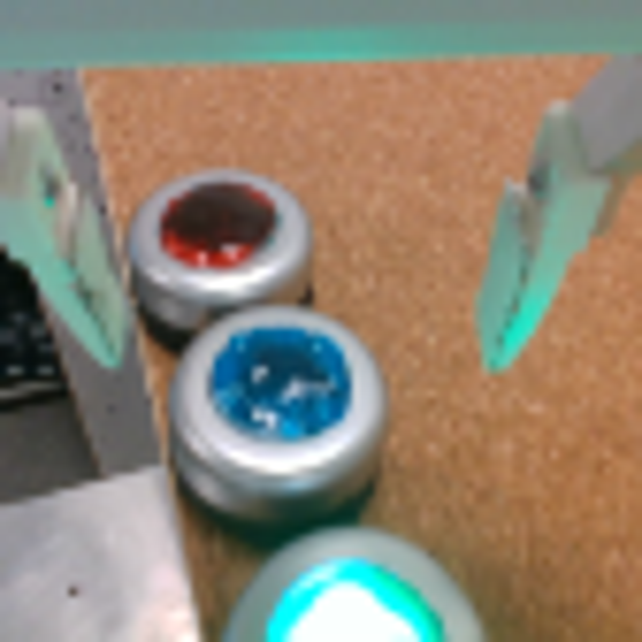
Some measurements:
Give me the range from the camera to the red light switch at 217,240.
279 mm
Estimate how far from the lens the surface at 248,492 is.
231 mm
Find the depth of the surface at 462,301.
318 mm
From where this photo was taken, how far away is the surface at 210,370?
245 mm
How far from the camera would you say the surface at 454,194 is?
360 mm
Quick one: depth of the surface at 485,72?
423 mm
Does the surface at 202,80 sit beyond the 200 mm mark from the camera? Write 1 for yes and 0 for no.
1
